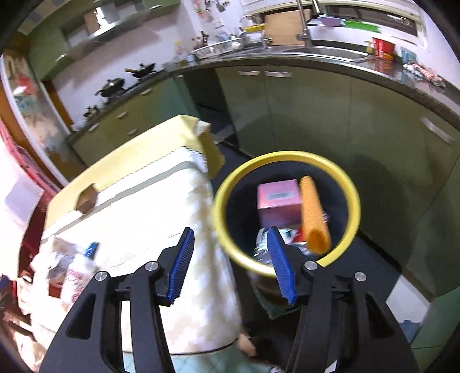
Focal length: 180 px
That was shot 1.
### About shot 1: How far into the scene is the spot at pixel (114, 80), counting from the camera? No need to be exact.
Maybe 1.36 m.

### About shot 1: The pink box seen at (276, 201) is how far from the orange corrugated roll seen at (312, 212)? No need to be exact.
Straight line: 0.08 m.

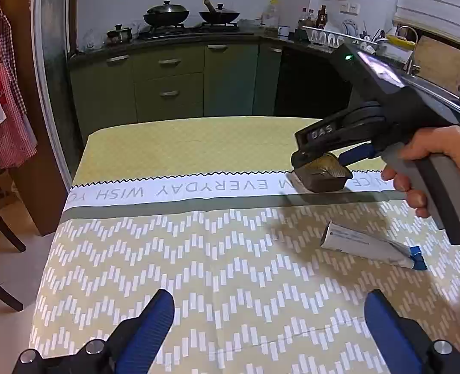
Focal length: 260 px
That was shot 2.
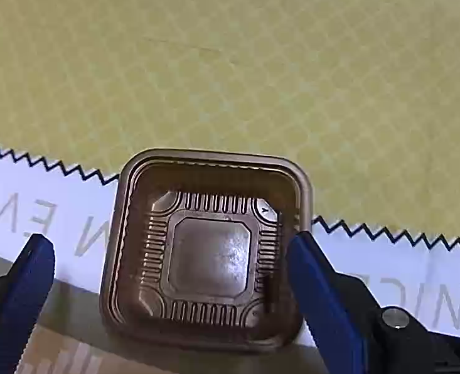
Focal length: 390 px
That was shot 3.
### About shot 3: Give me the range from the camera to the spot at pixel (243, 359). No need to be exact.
0.14 m or so.

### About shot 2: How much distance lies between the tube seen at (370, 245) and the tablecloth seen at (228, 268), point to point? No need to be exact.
They're about 0.15 m apart.

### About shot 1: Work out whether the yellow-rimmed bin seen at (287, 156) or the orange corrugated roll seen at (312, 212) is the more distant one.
Looks like the yellow-rimmed bin.

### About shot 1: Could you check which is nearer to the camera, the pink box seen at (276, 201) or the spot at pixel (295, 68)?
I'd say the pink box seen at (276, 201).

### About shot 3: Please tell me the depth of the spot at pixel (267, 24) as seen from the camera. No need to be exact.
Estimated at 0.18 m.

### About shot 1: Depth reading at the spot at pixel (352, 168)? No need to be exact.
About 0.57 m from the camera.

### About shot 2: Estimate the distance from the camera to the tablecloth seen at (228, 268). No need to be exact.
Depth: 0.24 m.

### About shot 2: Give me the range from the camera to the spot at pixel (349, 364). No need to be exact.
Maybe 0.16 m.

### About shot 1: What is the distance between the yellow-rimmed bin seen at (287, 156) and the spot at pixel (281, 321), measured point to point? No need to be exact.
I get 0.74 m.

